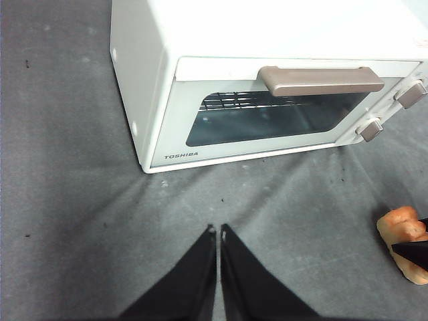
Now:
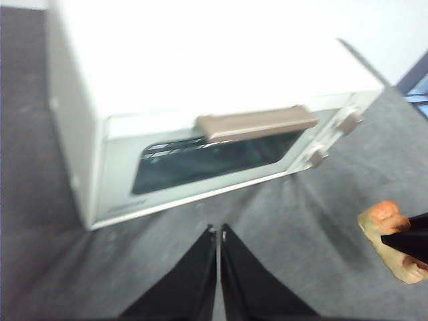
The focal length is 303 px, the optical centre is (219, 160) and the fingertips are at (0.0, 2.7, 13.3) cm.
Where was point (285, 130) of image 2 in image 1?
[347, 90]
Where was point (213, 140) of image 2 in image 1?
[276, 93]
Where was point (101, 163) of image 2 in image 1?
[166, 106]
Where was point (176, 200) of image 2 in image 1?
[225, 157]
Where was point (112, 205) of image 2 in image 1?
[168, 152]
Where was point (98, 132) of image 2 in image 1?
[169, 71]
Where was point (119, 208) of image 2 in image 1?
[174, 157]
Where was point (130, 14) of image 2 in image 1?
out of view
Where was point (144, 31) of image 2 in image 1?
out of view
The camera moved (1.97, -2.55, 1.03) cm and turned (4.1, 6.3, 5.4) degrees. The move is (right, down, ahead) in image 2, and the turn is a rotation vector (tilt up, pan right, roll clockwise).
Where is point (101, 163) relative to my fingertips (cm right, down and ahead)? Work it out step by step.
Same point in image 1: (166, 106)
Lens distortion: small
Corrected for the turn = (166, 106) rotated by (-4.1, -6.3, -5.4) degrees = (128, 134)
Shift in y = 134 - 163 = -29 px
Pixels from centre = 134 - 160 = -26 px
Depth = (focal length * move down - pixels from centre * move ahead) / shift = (303 * (-2.55) - (-26) * 1.03) / (-29) = (-772.65 - (-26.78)) / (-29) = -745.87 / (-29) = 25.7 cm
Right of the camera = (x - centre x) * depth / focal length = (101 - 219) * 25.7 / 303 = -10.0 cm
Down from the camera = (y - centre y) * depth / focal length = (163 - 160) * 25.7 / 303 = 0.3 cm
From the fingertips = (right, down, depth) - fingertips = (-10.0, 0.3, 25.7) - (0.0, 2.7, 13.3) = (-10.0, -2.4, 12.4) cm
Between the fingers? no
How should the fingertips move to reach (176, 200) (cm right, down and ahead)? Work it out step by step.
Same point in image 1: (225, 157)
Lens distortion: small
Corrected for the turn = (225, 157) rotated by (-4.1, -6.3, -5.4) degrees = (192, 180)
Shift in y = 180 - 200 = -20 px
Pixels from centre = 180 - 160 = 20 px
Depth = (focal length * move down - pixels from centre * move ahead) / shift = (303 * (-2.55) - 20 * 1.03) / (-20) = (-772.65 - 20.6) / (-20) = -793.25 / (-20) = 39.7 cm
Right of the camera = (x - centre x) * depth / focal length = (176 - 219) * 39.7 / 303 = -5.6 cm
Down from the camera = (y - centre y) * depth / focal length = (200 - 160) * 39.7 / 303 = 5.2 cm
From the fingertips = (right, down, depth) - fingertips = (-5.6, 5.2, 39.7) - (0.0, 2.7, 13.3) = (-5.6, 2.5, 26.4) cm
Between the fingers? no
